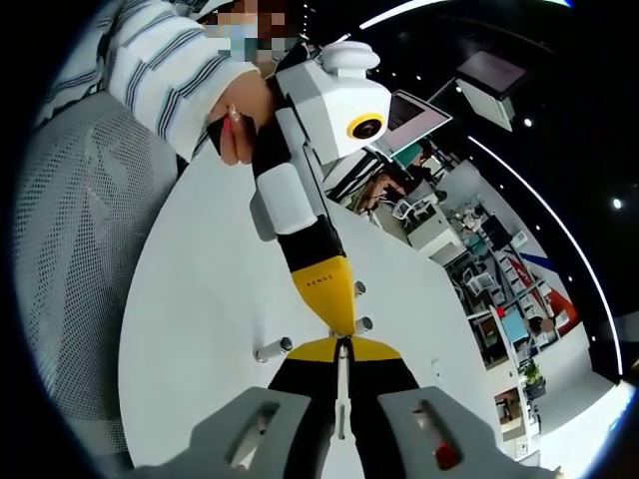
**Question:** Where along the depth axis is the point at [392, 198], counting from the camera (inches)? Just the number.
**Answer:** 84.7

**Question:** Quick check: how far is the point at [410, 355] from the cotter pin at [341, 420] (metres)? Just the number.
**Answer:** 0.238

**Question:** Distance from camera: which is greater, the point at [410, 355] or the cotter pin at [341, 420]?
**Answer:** point at [410, 355]

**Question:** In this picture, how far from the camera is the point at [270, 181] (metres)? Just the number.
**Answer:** 0.089

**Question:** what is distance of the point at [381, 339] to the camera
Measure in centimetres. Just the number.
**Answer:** 35.4

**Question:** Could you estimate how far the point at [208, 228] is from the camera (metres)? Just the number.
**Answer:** 0.251

